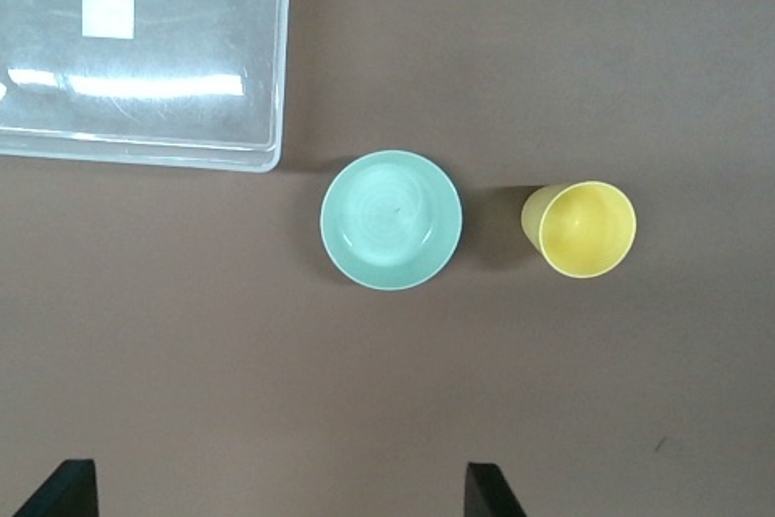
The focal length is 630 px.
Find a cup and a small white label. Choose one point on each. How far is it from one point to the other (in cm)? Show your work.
Cup: at (582, 225), depth ≈ 56.1 cm
Small white label: at (108, 15), depth ≈ 54.1 cm
Difference in the image plane ≈ 45.7 cm
Depth difference = 56.1 - 54.1 = 2.0 cm
Distance = sqrt(difference in the image plane^2 + depth difference^2) = sqrt(45.7^2 + 2.0^2) = 45.7 cm
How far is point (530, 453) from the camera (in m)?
0.624
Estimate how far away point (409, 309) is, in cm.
59.4
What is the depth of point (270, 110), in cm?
55.7
